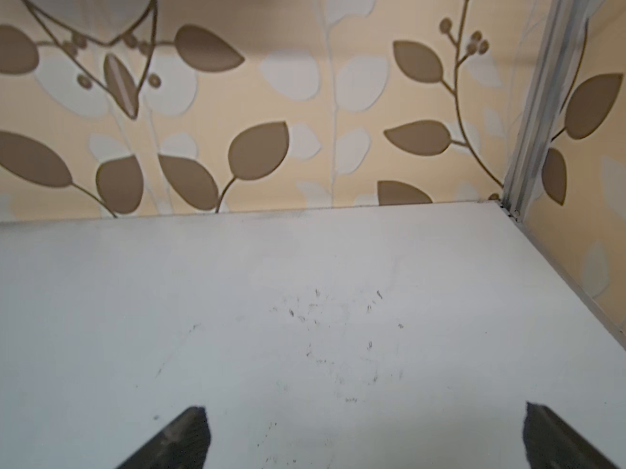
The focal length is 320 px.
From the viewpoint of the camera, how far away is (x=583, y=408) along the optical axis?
8.76 inches

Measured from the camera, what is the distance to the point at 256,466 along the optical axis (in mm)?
227

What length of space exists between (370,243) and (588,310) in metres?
0.261

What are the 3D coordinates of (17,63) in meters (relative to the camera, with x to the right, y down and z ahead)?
(-0.375, -0.205, 0.485)

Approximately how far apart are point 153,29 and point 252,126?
0.501 ft

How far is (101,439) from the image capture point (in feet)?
0.851

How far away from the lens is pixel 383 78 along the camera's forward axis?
0.451 metres

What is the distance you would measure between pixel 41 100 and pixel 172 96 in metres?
0.175

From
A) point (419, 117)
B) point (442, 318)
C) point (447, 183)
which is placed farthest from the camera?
point (447, 183)

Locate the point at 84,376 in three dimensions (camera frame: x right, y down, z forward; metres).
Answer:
(-0.194, 0.116, 0.308)

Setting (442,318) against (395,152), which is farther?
(395,152)

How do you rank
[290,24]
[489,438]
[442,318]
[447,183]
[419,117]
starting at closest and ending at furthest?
1. [489,438]
2. [442,318]
3. [290,24]
4. [419,117]
5. [447,183]

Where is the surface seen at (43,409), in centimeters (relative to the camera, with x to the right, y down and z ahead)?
(-21.0, 13.0, 28.7)

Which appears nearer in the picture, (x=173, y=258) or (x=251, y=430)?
(x=251, y=430)

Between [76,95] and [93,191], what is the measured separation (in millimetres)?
137

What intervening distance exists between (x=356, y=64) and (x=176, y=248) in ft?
1.115

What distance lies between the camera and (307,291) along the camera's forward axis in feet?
1.202

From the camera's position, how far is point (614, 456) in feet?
0.638

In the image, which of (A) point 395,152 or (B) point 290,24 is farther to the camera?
(A) point 395,152

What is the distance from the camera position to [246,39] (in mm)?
444

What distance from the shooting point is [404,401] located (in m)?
0.248

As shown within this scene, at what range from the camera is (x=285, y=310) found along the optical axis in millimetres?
348

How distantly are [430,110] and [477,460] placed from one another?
16.46 inches
